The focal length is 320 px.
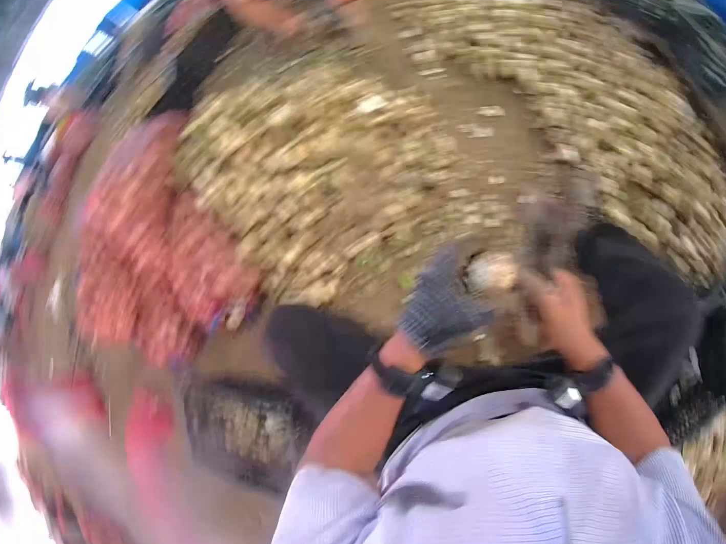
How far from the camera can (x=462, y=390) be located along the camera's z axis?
44.1cm

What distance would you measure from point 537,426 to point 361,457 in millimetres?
211

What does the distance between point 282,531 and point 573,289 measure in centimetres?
41.0

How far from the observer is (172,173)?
74.0cm

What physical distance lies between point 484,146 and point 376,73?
42.8 centimetres

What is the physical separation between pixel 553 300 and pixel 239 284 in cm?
76.5

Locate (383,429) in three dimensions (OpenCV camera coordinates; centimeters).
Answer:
(2.6, 19.3, 35.2)

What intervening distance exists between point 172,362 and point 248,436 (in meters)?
0.391

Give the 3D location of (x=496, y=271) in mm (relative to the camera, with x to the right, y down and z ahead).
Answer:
(142, -2, 315)

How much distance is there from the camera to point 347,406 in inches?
13.18

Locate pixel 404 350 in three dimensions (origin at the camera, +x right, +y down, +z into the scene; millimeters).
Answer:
(44, 83, 325)

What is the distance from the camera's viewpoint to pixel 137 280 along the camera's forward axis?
83.6cm

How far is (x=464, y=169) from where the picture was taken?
798mm

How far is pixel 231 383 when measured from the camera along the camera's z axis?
880mm

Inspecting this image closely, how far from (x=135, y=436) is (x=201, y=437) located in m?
0.559

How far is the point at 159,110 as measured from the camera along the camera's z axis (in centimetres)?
95.6

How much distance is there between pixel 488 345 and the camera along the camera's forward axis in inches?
29.13

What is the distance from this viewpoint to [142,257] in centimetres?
80.8
